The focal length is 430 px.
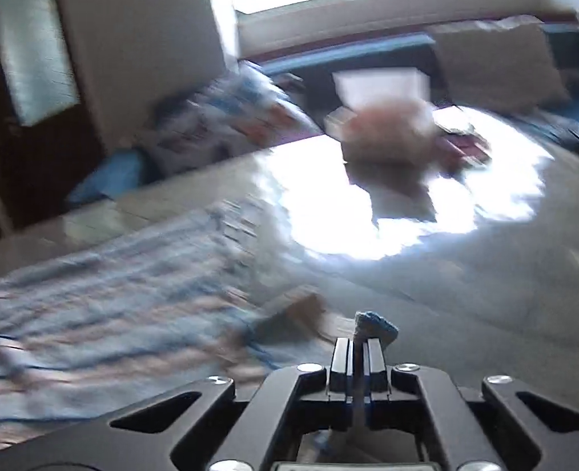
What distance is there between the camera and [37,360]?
328mm

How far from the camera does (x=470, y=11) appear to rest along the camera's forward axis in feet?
7.538

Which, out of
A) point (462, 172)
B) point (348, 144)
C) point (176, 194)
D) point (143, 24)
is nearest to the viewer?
point (462, 172)

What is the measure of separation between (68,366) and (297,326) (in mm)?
201

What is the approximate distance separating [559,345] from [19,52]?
2.972 m

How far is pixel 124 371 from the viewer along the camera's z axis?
11.07 inches

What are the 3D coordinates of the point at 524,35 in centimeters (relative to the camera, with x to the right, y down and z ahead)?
(106.2, -95.9, 160.9)

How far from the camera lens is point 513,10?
2267 millimetres

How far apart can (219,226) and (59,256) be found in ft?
0.905

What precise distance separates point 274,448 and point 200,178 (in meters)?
0.624

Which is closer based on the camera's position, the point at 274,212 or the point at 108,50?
the point at 274,212

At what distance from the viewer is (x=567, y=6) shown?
6.349ft

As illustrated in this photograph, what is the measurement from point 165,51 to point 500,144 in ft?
6.107

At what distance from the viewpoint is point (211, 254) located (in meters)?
0.403

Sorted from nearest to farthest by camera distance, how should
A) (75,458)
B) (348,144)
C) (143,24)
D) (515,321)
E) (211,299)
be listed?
1. (75,458)
2. (515,321)
3. (211,299)
4. (348,144)
5. (143,24)

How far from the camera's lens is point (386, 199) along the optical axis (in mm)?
421

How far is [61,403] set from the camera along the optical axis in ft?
0.861

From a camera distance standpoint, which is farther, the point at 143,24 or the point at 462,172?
the point at 143,24

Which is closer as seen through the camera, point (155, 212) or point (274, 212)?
point (274, 212)

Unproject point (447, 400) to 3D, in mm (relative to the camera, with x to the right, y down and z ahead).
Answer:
(31, 33, 76)

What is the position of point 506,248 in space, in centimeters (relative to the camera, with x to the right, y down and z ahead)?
(16.4, 1.0, 29.5)

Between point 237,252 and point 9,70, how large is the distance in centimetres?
272.3

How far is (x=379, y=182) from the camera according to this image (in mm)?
466
